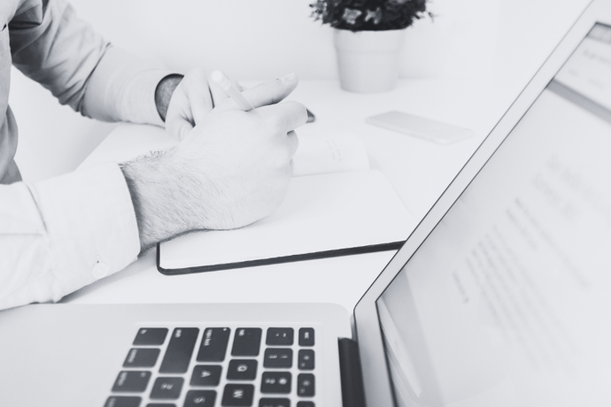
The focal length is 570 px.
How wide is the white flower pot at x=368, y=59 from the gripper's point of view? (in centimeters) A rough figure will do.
8 cm.
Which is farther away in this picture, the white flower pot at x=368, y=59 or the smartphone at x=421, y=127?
The white flower pot.
